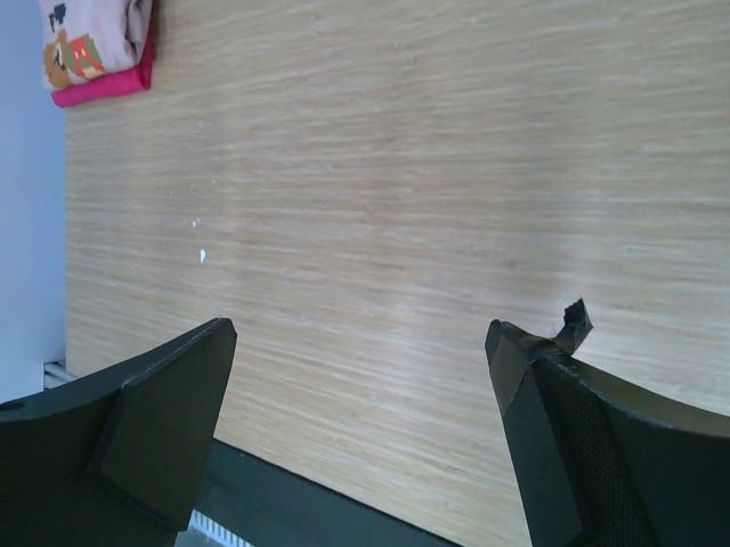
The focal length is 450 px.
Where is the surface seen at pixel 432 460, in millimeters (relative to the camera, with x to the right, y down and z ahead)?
(58, 165, 391)

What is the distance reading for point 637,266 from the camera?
11.89 inches

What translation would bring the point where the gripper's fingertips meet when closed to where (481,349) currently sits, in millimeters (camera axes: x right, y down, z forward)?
(96, 44, 213)

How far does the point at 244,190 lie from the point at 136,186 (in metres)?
0.212

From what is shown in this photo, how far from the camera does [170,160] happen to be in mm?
565

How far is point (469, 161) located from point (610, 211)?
0.112 meters

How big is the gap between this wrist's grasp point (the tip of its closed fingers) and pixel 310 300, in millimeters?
310

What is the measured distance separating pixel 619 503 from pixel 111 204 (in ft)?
2.346

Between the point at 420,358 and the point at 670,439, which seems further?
the point at 420,358

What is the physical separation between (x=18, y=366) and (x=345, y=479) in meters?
0.640

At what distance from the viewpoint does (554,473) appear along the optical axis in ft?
0.322

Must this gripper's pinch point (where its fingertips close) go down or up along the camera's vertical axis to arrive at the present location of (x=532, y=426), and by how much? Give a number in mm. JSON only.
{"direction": "down", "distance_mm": 21}

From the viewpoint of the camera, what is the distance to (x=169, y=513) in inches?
4.09

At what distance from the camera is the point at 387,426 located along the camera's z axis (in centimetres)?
41.4

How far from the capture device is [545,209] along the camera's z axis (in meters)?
0.332

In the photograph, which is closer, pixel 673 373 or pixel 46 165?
pixel 673 373

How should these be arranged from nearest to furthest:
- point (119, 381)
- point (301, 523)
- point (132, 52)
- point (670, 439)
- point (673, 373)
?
point (670, 439), point (119, 381), point (673, 373), point (301, 523), point (132, 52)

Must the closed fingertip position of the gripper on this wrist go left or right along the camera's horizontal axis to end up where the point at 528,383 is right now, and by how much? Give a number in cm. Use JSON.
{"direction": "right", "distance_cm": 4.5}

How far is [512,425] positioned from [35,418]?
113 millimetres

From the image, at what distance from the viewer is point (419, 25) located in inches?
14.87

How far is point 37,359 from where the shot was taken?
0.763 metres

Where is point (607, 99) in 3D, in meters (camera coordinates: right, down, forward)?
(0.167, -0.120, 0.307)

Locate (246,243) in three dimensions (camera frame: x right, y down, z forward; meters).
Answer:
(-0.134, -0.033, 0.499)

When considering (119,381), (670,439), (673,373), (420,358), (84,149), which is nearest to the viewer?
(670,439)

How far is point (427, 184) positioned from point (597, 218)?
5.33 inches

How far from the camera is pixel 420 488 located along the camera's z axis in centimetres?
39.9
